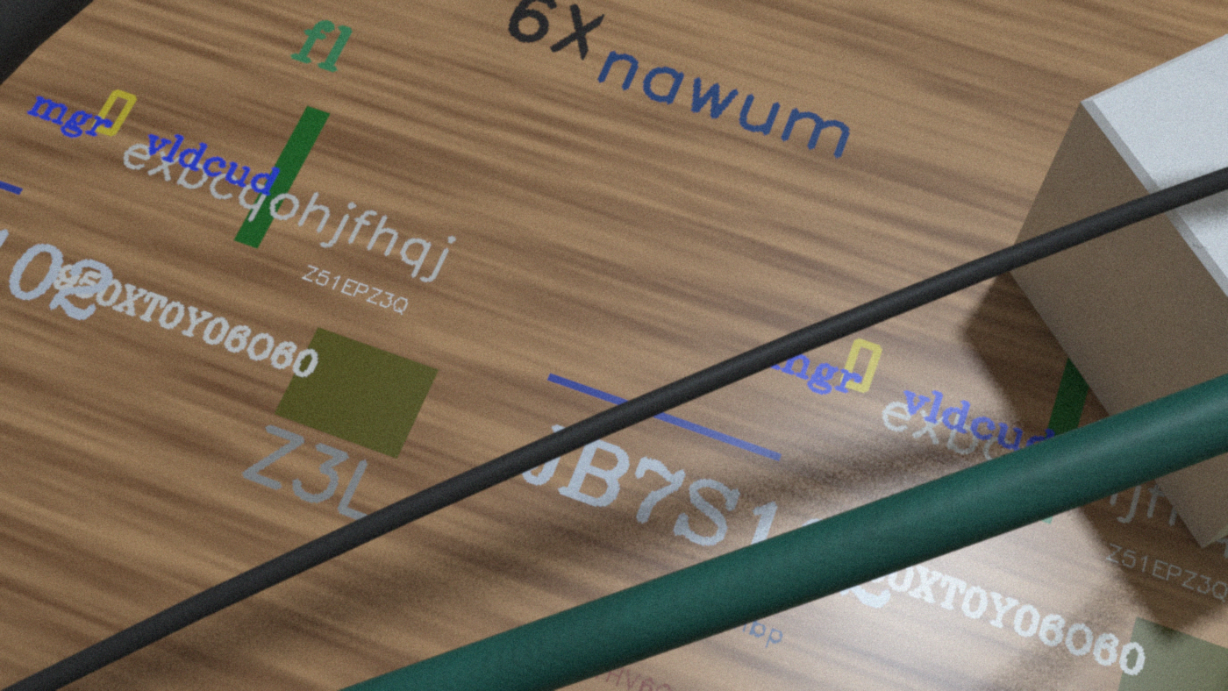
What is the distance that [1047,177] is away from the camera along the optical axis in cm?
47.3

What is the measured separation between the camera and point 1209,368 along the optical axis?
436 millimetres

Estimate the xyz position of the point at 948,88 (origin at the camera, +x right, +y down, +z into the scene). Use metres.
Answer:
(0.115, -0.089, 0.555)

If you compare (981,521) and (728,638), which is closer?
(981,521)

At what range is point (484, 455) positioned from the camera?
0.498 meters

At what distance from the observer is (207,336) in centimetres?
51.5

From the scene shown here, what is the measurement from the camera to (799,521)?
19.23 inches

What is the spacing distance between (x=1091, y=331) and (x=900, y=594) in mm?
99

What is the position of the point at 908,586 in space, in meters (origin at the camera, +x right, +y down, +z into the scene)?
(0.088, 0.072, 0.480)

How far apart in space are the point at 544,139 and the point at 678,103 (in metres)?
0.048

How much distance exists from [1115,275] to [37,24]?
307 millimetres

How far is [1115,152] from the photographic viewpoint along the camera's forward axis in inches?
17.04

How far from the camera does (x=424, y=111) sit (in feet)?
1.807

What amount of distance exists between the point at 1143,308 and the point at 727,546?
139mm

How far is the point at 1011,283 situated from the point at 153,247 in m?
0.280

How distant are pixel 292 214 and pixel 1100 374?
0.867ft

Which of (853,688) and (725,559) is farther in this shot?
(853,688)

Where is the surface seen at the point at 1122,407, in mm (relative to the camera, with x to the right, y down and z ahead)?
(155, 19, 491)

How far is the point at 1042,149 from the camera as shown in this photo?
1.786 feet

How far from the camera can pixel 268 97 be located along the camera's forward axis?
553mm

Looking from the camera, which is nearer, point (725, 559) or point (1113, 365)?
point (725, 559)
